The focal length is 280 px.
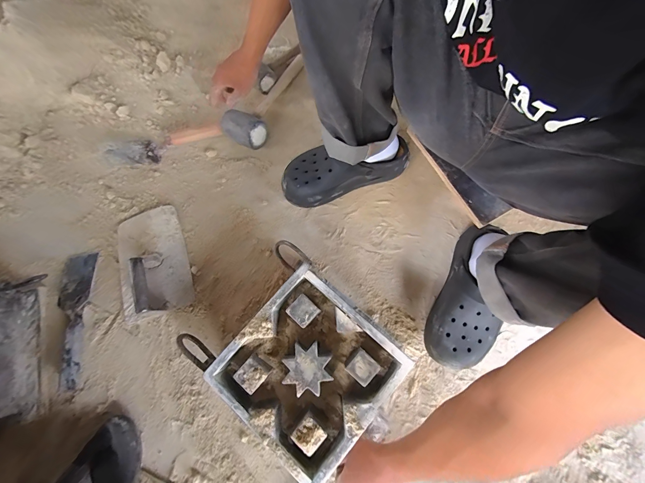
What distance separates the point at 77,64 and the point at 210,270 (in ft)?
2.05

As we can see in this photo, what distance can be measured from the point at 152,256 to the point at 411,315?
54.8cm

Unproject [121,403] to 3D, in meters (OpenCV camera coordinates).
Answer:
(-0.380, 0.307, 0.535)

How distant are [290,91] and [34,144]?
0.62 metres

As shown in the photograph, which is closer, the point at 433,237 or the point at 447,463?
the point at 447,463

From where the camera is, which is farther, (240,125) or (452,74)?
(240,125)

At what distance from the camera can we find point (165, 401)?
533mm

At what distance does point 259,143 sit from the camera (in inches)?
25.85

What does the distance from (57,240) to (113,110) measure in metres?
0.34

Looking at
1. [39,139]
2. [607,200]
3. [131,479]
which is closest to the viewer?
[607,200]

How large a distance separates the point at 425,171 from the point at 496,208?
0.17 m

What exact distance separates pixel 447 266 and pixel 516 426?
37.6 cm

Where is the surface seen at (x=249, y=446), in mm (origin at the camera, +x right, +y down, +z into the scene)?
(-134, 375, 516)

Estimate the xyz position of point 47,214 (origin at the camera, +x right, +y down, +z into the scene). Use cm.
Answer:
(-60.8, -6.1, 62.5)

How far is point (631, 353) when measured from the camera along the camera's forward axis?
0.17m

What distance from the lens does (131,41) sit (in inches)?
29.72

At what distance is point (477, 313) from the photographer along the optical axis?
18.93 inches

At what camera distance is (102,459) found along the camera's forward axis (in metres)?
0.48

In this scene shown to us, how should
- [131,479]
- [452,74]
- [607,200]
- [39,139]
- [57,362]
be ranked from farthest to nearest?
[39,139], [57,362], [131,479], [452,74], [607,200]

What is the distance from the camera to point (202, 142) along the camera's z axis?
69.5cm

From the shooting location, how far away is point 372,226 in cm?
60.2

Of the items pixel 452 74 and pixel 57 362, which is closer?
pixel 452 74

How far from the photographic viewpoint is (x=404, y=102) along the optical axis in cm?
38.8
